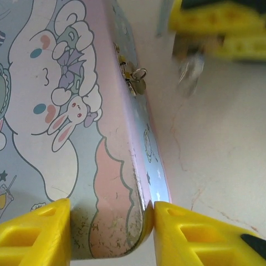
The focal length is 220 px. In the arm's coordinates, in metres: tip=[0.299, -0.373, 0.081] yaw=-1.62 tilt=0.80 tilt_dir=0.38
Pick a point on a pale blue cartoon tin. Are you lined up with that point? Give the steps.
Pale blue cartoon tin: pixel (37, 111)
Spot straight below the gripper: (113, 213)
Offset right in the picture ≈ -0.035 m
Offset up in the picture ≈ 0.048 m
Picture right, in the arm's axes = (cos(yaw), sin(yaw)) = (cos(-1.62), sin(-1.62)) = (-0.049, -0.999)
Picture up, in the arm's axes = (-sin(yaw), cos(yaw)) = (0.999, -0.049)
Move = offset right × picture right + offset up × picture up = -0.035 × (-0.049, -0.999) + 0.048 × (0.999, -0.049) = (0.050, 0.033) m
Goal = tip + move = (0.299, -0.373) + (0.050, 0.033) = (0.349, -0.340) m
Distance to move = √(0.050² + 0.033²) = 0.060 m
Lined up (within 0.02 m)? 0.060 ≥ 0.02, so no
